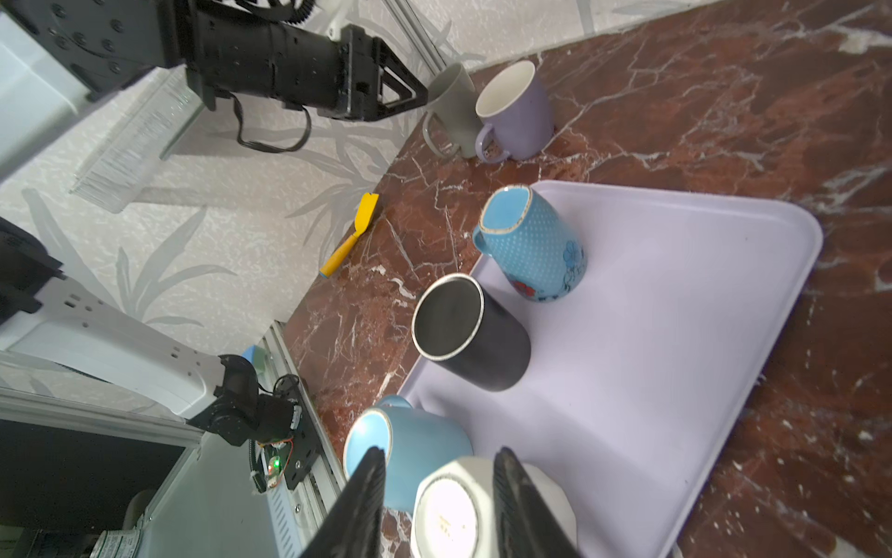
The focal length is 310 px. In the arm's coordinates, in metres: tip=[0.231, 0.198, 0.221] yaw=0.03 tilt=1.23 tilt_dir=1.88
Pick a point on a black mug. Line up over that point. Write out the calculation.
Black mug: at (468, 335)
Going straight down, the gripper lands at: (608, 507)
Error right in the picture ≈ -0.050 m
Error up in the picture ≈ 0.107 m
Picture right, in the arm's axes = (cos(yaw), sin(yaw)) = (cos(0.03), sin(0.03)) = (1.000, 0.030)
Picture up, in the arm's axes = (-sin(yaw), cos(yaw)) = (-0.030, 1.000)
Move = error right × picture right + error up × picture up = -0.050 × (1.000, 0.030) + 0.107 × (-0.030, 1.000) = (-0.053, 0.105) m
Target = tip + move = (0.231, 0.198) + (-0.053, 0.105) = (0.178, 0.303) m
Distance to move = √((-0.053)² + 0.105²) = 0.118 m
Lined up before moving (within 0.02 m)? 0.118 ≥ 0.02, so no
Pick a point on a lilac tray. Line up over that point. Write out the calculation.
Lilac tray: at (652, 347)
Going straight down, the gripper lands at: (608, 507)
Error right in the picture ≈ 0.067 m
Error up in the picture ≈ 0.098 m
Picture right, in the arm's axes = (cos(yaw), sin(yaw)) = (cos(0.03), sin(0.03)) = (1.000, 0.030)
Picture up, in the arm's axes = (-sin(yaw), cos(yaw)) = (-0.030, 1.000)
Move = error right × picture right + error up × picture up = 0.067 × (1.000, 0.030) + 0.098 × (-0.030, 1.000) = (0.064, 0.100) m
Target = tip + move = (0.231, 0.198) + (0.064, 0.100) = (0.295, 0.298) m
Distance to move = √(0.064² + 0.100²) = 0.119 m
Lined up before moving (within 0.02 m)? 0.119 ≥ 0.02, so no
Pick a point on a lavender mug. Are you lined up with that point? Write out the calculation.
Lavender mug: at (512, 107)
Going straight down, the gripper lands at: (608, 507)
Error right in the picture ≈ 0.035 m, after correcting for the viewing angle (in raw pixels, the point is left of the landing spot)
Error up in the picture ≈ 0.389 m
Picture right, in the arm's axes = (cos(yaw), sin(yaw)) = (cos(0.03), sin(0.03)) = (1.000, 0.030)
Picture up, in the arm's axes = (-sin(yaw), cos(yaw)) = (-0.030, 1.000)
Move = error right × picture right + error up × picture up = 0.035 × (1.000, 0.030) + 0.389 × (-0.030, 1.000) = (0.023, 0.390) m
Target = tip + move = (0.231, 0.198) + (0.023, 0.390) = (0.254, 0.588) m
Distance to move = √(0.023² + 0.390²) = 0.391 m
Lined up (within 0.02 m)? 0.391 ≥ 0.02, so no
